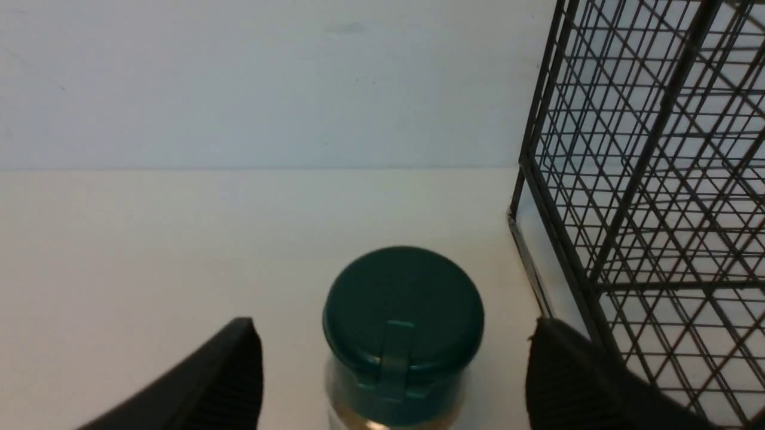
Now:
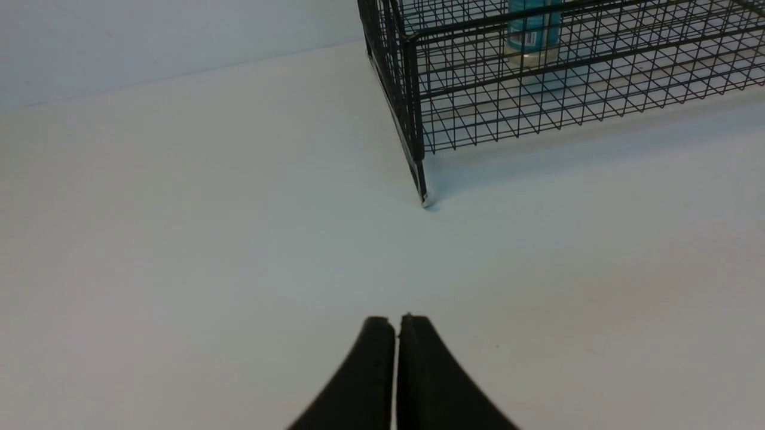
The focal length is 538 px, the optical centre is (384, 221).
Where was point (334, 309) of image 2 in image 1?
out of view
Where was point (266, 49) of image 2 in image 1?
[334, 156]
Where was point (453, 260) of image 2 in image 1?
out of view
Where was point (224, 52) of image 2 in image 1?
[264, 148]
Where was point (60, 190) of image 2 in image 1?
out of view
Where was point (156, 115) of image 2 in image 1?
[116, 255]
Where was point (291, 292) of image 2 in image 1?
out of view
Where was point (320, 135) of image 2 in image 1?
hidden
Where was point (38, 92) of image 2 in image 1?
out of view
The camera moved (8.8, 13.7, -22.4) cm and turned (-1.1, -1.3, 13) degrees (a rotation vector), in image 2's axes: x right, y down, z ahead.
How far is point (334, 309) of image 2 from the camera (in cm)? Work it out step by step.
In image 1: out of view, so can't triangulate
Depth: about 30.5 cm
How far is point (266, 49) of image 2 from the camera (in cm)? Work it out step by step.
In image 1: (334, 156)
Lens distortion: small
Without the rotation = (334, 156) rotated by (1.1, 1.3, -13) degrees = (332, 157)
Disparity in y = 157 - 49 = 108 px
Pixels from centre = 157 - 221 = -64 px
Depth = (focal length * move down - pixels from centre * move ahead) / disparity = (538 * 13.7 - (-64) * (-22.4)) / 108 = (7370.6 - 1433.6) / 108 = 5937 / 108 = 55.0 cm
